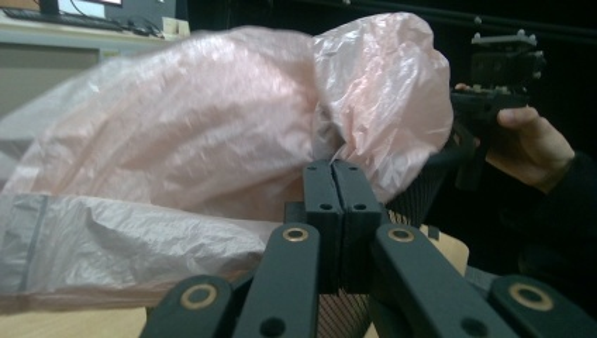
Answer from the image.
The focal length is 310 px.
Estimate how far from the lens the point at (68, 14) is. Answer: 159.2 cm
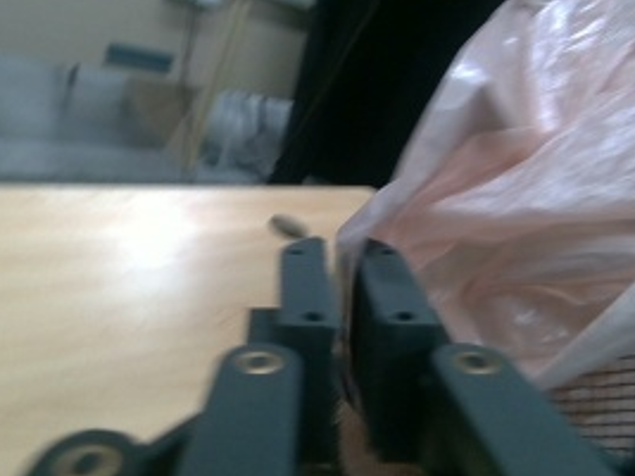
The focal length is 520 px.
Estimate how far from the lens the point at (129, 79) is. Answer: 214.0 cm
